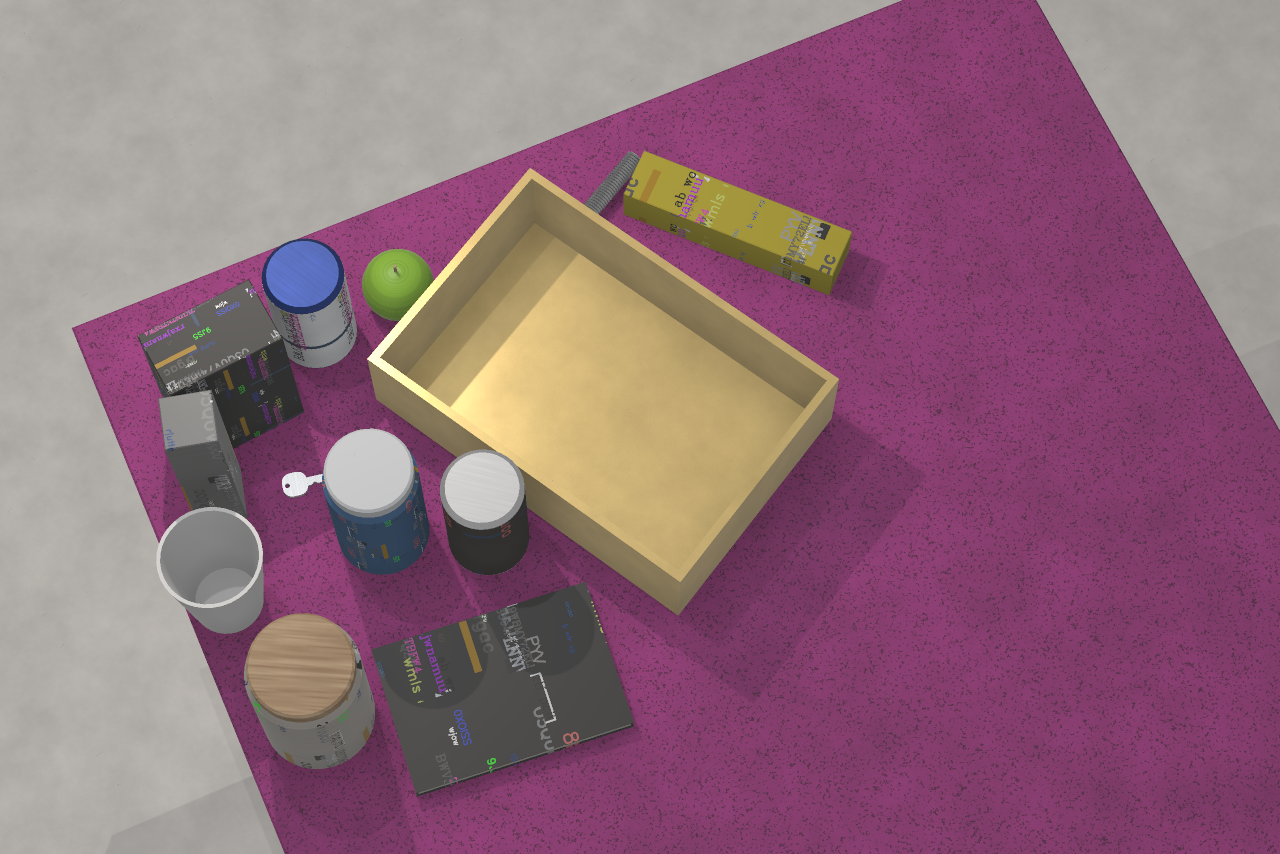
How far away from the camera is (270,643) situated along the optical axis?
2.083 metres

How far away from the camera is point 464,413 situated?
2305 mm

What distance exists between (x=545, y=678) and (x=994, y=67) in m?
0.677

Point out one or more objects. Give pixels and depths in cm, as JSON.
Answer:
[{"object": "box", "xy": [736, 222], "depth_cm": 232.7}]

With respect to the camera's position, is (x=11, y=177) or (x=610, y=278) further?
(x=11, y=177)

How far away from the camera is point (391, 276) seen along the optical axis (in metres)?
2.292

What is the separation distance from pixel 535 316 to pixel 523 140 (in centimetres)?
92.7

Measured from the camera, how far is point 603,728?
86.57 inches

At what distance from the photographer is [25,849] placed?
292.6 centimetres

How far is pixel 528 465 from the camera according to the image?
2.198 metres

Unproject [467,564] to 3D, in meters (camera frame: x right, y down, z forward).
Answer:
(-0.139, 0.111, 2.240)

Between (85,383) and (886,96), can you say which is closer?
(886,96)

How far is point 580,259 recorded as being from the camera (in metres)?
2.356

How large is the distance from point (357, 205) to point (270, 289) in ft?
3.268

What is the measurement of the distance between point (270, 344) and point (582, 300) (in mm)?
304

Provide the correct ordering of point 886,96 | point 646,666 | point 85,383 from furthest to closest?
point 85,383, point 886,96, point 646,666

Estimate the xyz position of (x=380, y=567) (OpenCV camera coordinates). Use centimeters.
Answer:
(-20.8, 11.3, 223.3)

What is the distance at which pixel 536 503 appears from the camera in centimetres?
225.0
